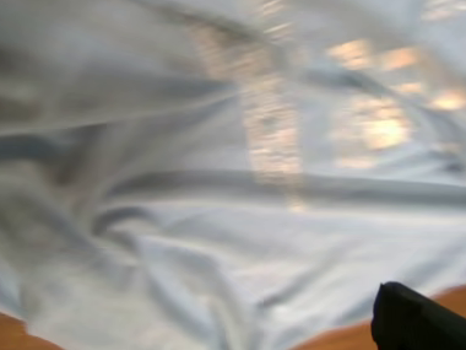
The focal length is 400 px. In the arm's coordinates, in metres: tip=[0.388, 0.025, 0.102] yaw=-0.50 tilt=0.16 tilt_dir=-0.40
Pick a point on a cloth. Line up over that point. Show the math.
Cloth: at (205, 128)
Going straight down, the gripper lands at: (149, 130)
Offset right in the picture ≈ 0.027 m
Offset up in the picture ≈ -0.001 m
Picture right, in the arm's axes = (cos(yaw), sin(yaw)) = (cos(-0.50), sin(-0.50)) = (0.878, -0.479)
Picture up, in the arm's axes = (-sin(yaw), cos(yaw)) = (0.479, 0.878)
Move = offset right × picture right + offset up × picture up = 0.027 × (0.878, -0.479) + (-0.001) × (0.479, 0.878) = (0.023, -0.014) m
New position = tip + move = (0.388, 0.025) + (0.023, -0.014) = (0.411, 0.011) m
Distance to move = √(0.023² + (-0.014)²) = 0.027 m
Lined up already (within 0.02 m)? 0.027 ≥ 0.02, so no
